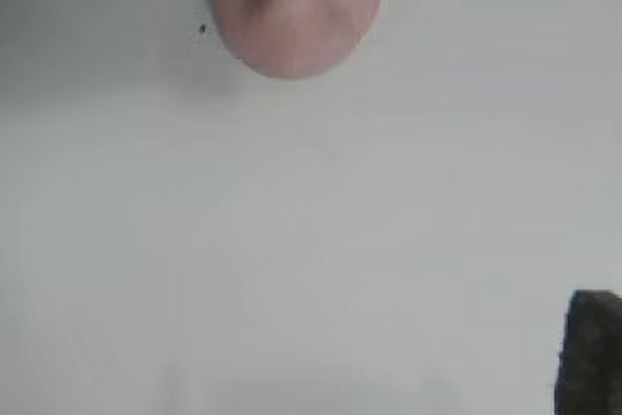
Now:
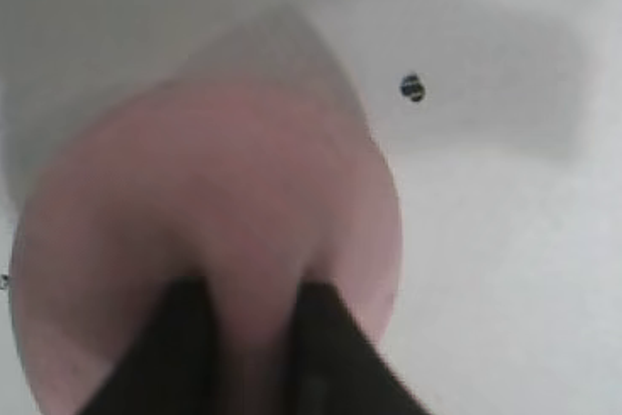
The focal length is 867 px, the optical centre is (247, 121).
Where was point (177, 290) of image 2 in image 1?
on the gripper
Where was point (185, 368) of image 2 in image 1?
on the gripper
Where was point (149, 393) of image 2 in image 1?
on the gripper
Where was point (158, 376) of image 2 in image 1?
on the gripper
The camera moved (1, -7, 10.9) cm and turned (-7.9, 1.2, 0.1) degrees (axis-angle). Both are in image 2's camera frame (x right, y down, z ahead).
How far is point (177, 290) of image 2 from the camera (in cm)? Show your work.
Match in image 1: it moves with the camera, so can't triangulate
Depth ≈ 11.4 cm
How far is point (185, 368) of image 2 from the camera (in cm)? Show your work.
Match in image 1: it moves with the camera, so can't triangulate
Depth ≈ 9.3 cm
